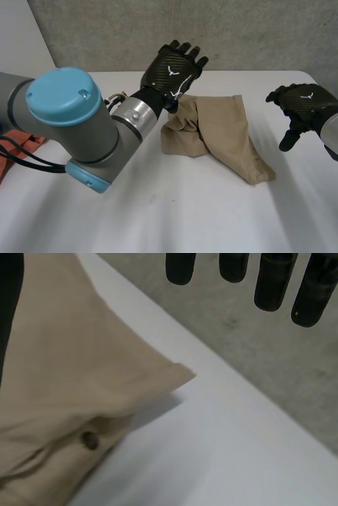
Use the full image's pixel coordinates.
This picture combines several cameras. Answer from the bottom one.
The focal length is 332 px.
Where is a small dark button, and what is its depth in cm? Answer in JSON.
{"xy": [91, 440], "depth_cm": 31.9}
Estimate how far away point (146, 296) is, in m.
0.745
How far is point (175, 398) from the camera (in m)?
0.479
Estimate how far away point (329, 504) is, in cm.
51.0
